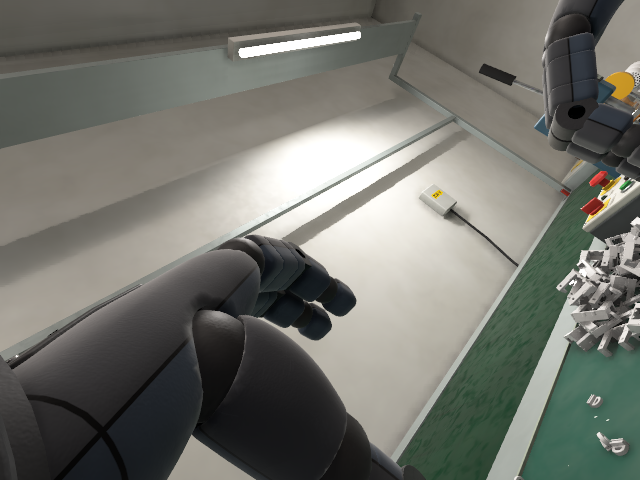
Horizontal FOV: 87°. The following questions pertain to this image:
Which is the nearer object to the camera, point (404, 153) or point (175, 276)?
point (175, 276)

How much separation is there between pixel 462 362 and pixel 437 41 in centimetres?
249.6

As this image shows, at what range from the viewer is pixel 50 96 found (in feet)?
2.62

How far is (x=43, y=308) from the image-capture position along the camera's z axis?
0.80 m

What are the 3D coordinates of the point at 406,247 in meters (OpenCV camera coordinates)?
(0.315, 0.027, 1.224)

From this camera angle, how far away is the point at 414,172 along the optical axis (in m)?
1.53

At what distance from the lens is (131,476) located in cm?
4.6

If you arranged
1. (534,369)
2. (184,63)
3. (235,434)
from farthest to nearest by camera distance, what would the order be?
(184,63) > (534,369) > (235,434)

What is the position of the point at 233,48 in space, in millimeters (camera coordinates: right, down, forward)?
(-266, -588, 1032)

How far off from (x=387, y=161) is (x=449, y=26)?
1603mm

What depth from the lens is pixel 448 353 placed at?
39.13 inches

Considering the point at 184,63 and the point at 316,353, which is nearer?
the point at 316,353

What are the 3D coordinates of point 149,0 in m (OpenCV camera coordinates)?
(-0.792, -1.113, 1.561)

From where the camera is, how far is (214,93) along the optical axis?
3.704ft

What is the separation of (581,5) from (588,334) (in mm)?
420

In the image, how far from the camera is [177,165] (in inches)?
47.13

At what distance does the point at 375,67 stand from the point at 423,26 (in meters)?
0.76

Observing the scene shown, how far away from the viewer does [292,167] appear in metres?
1.34

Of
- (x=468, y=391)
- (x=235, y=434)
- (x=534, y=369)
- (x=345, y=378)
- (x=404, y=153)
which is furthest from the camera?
(x=404, y=153)

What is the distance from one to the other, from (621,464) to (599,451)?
0.094 ft

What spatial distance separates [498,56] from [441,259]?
1878 mm

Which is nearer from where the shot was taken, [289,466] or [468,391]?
[289,466]

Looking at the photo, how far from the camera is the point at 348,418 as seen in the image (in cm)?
8.4
